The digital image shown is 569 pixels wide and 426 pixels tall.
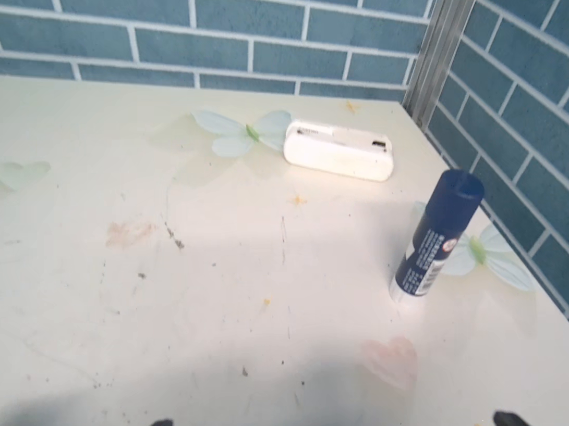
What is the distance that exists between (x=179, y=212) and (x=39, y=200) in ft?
0.312

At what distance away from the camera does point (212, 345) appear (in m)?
0.207

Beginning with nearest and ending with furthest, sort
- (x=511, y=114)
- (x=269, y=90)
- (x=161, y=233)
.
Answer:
(x=161, y=233) < (x=511, y=114) < (x=269, y=90)

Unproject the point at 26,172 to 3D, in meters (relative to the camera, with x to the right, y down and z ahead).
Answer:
(-0.192, -0.028, 0.295)

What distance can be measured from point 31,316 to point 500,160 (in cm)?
43.6

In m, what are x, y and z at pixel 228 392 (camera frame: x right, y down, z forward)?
(-0.028, 0.090, 0.188)

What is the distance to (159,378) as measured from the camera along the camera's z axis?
0.628 feet

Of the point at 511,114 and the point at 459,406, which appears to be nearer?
the point at 459,406

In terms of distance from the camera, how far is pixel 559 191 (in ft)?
1.008

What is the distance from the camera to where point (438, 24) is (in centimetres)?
44.4

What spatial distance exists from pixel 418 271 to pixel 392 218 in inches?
3.73

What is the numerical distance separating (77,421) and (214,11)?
383 millimetres

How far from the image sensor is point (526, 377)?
208 mm

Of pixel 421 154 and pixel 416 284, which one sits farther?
pixel 421 154

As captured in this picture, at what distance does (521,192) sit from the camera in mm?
351

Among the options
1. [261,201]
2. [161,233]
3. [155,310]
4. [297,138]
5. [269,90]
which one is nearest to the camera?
[155,310]

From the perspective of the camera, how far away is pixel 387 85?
19.80 inches

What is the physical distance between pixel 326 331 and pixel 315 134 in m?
0.183

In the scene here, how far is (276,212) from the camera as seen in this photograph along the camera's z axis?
294mm

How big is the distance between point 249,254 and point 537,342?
21.6cm

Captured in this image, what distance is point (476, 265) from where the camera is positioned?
0.905ft

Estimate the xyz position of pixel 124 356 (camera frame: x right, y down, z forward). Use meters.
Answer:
(-0.085, 0.073, 0.199)

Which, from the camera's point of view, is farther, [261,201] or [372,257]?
[261,201]
